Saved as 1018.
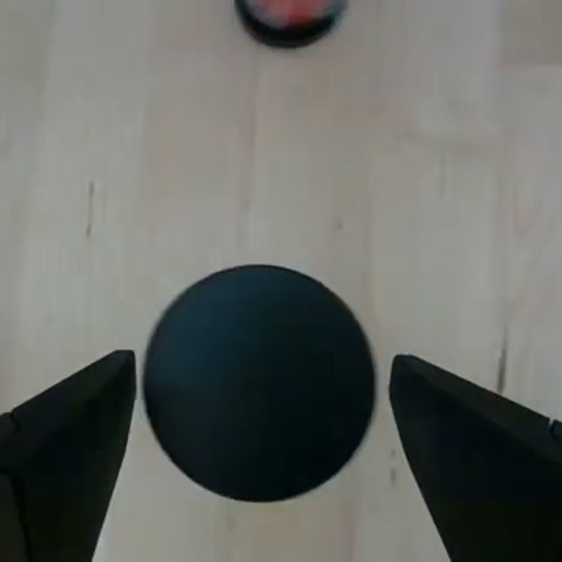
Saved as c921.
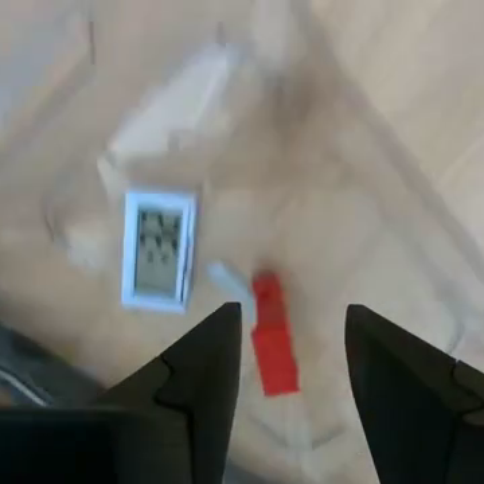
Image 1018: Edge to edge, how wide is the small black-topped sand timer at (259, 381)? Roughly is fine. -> 44 millimeters
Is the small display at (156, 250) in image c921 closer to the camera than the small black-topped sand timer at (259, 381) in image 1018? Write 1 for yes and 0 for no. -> 0
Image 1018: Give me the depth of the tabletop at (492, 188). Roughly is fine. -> 194 millimeters
